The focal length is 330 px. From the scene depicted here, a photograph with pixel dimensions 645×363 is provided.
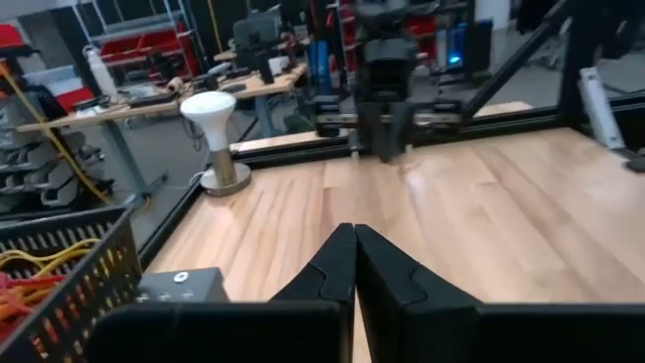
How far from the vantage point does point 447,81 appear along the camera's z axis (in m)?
3.58

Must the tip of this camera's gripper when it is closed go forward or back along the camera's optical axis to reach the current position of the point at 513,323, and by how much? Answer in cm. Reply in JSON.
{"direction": "back", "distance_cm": 7.5}

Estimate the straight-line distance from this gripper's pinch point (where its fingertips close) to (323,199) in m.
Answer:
0.44

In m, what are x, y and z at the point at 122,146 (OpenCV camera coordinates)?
(-1.551, -0.289, 2.478)

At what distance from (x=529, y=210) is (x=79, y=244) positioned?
0.48m

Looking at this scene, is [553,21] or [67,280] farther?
[553,21]

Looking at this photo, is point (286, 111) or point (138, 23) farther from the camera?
point (138, 23)

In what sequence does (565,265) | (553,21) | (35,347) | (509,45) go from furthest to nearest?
(509,45)
(553,21)
(565,265)
(35,347)

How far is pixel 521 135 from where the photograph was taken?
625 millimetres

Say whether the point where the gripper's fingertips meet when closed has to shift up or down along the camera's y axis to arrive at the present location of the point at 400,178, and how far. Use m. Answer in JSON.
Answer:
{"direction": "up", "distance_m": 0.029}

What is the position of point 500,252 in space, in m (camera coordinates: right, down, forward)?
(0.202, 0.078, 0.374)

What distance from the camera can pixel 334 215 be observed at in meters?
0.50

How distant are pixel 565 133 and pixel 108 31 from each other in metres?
4.60

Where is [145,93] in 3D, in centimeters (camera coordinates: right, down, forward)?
(-122.0, -62.0, 220.3)

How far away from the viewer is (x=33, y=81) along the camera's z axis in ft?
6.72

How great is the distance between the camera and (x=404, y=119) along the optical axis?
1.221 ft

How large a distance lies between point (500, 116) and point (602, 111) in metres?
0.17

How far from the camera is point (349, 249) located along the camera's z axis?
84 millimetres

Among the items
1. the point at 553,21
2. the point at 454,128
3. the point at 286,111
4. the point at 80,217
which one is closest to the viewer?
the point at 80,217

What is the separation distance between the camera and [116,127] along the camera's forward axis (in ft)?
7.89

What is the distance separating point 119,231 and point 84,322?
0.05 metres

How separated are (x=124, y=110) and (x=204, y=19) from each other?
2.14 meters

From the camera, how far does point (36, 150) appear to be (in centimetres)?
229.0

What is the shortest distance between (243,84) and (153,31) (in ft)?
7.84

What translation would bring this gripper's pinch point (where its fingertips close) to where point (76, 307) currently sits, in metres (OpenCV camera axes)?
(-0.130, 0.040, 0.046)

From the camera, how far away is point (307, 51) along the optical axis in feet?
11.43
